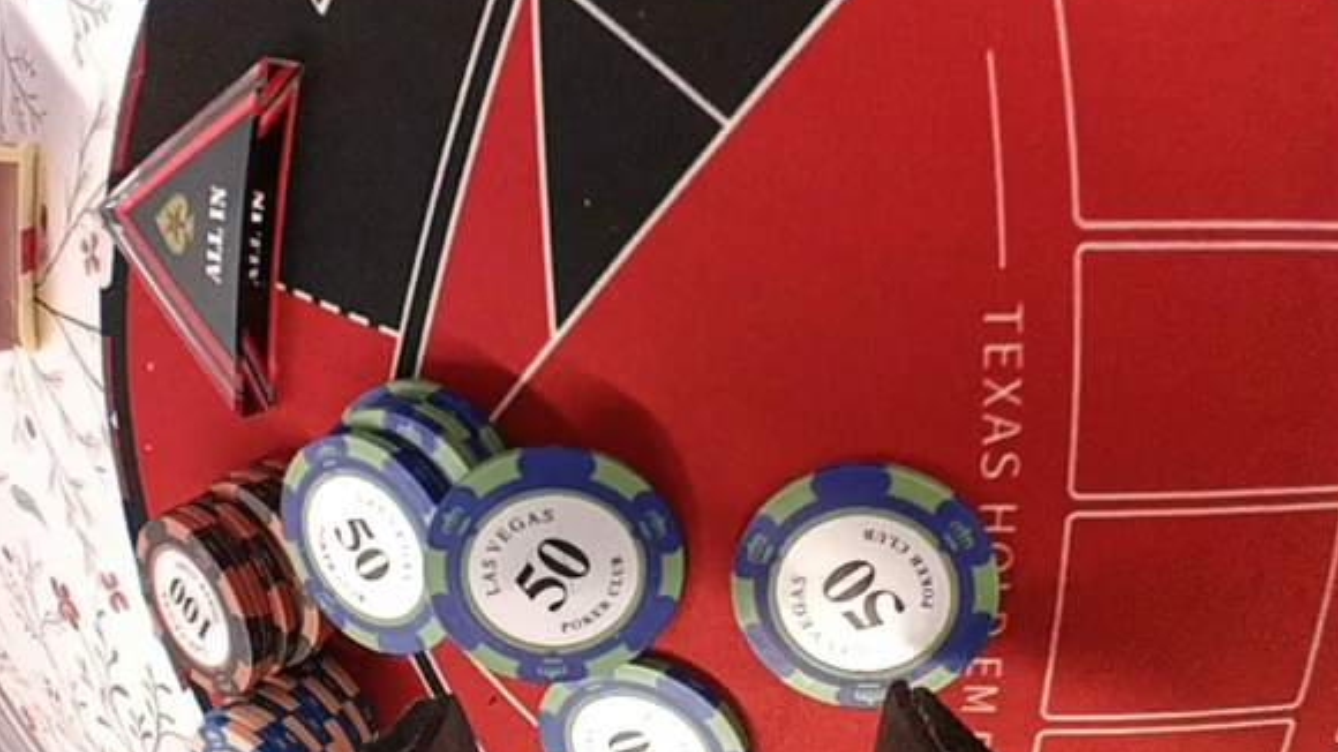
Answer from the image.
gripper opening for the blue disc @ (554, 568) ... 3.9 centimeters.
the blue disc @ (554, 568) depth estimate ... 11.3 centimeters.
